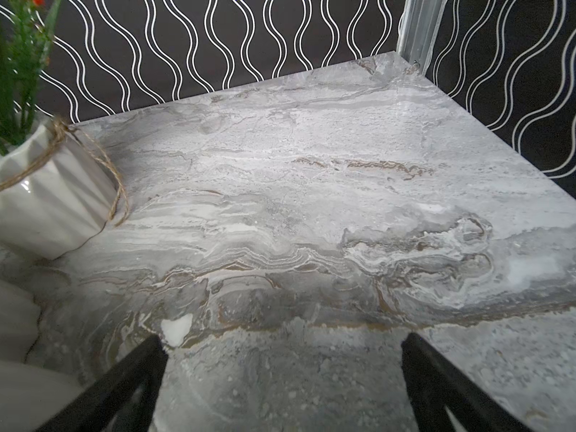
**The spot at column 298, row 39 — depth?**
around 355 millimetres

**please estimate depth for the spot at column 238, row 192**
around 224 millimetres

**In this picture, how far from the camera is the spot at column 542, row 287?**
around 149 millimetres

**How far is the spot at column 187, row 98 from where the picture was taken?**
around 360 millimetres

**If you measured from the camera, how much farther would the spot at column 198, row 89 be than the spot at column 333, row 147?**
around 128 millimetres

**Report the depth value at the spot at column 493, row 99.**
around 253 millimetres

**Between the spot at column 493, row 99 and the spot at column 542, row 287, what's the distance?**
around 196 millimetres

